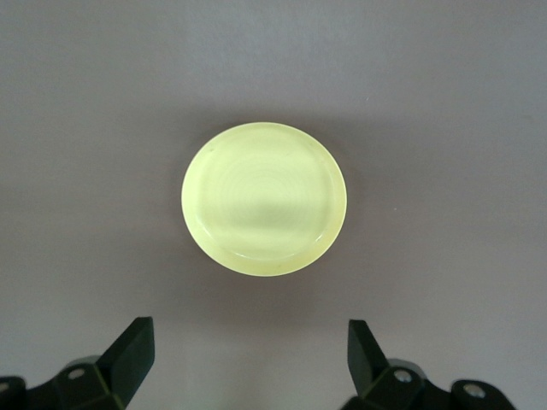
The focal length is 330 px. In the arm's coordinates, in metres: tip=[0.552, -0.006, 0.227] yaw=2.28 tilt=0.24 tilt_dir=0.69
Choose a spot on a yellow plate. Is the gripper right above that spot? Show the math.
Yellow plate: pixel (265, 187)
Spot straight below the gripper: (264, 187)
Error right in the image: about 0.001 m
Error up in the image: about 0.000 m
Image right, in the arm's axes = (cos(yaw), sin(yaw)) = (cos(2.28), sin(2.28)) = (-0.651, 0.759)
Image up, in the arm's axes = (-sin(yaw), cos(yaw)) = (-0.759, -0.651)
Move = error right * image right + error up * image up = 0.001 * (-0.651, 0.759) + 0.000 * (-0.759, -0.651) = (-0.001, 0.001) m
Target = tip + move = (0.552, -0.006) + (-0.001, 0.001) = (0.551, -0.005) m
Distance to move = sqrt((-0.001)^2 + 0.001^2) = 0.001 m
Lined up (within 0.02 m)? 0.001 < 0.02, so yes
